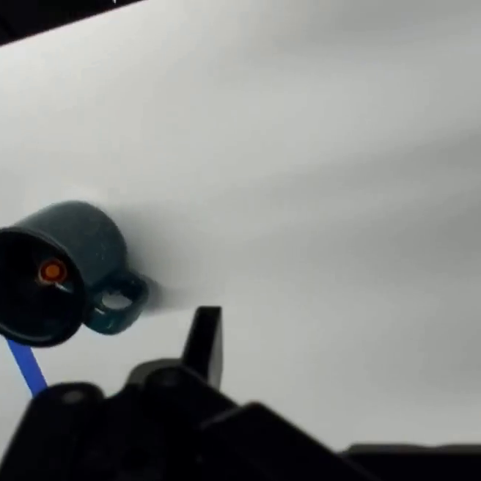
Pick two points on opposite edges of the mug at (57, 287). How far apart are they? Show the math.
True span ≈ 9.9 cm
Opposite edges: (26, 217), (76, 331)
Span in the image = sqrt((76 - 26)^2 + (331 - 217)^2) = 124 px
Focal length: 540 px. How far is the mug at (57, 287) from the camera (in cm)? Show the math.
Distance = focal length * true span / span in the image = 540 * 9.9 / 124 = 43.1 cm
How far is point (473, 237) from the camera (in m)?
0.449
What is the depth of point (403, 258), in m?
0.465
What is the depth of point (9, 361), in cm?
58.1
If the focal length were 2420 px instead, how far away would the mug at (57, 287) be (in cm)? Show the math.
Distance = focal length * true span / span in the image = 2420 * 9.9 / 124 = 193.2 cm
